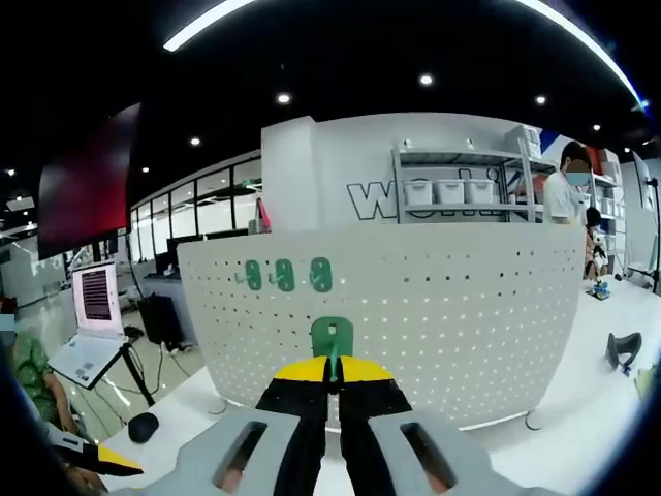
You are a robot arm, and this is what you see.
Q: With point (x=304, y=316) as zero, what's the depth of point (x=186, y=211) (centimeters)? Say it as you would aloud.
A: Three hundred sixty centimetres
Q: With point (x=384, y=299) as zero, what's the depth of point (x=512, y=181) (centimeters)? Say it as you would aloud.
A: One hundred seventy-seven centimetres
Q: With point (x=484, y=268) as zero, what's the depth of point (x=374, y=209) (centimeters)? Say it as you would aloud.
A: Two hundred thirty-seven centimetres
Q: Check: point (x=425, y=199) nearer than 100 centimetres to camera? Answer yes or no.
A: No
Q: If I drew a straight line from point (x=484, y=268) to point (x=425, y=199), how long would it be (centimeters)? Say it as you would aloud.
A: One hundred ninety-four centimetres
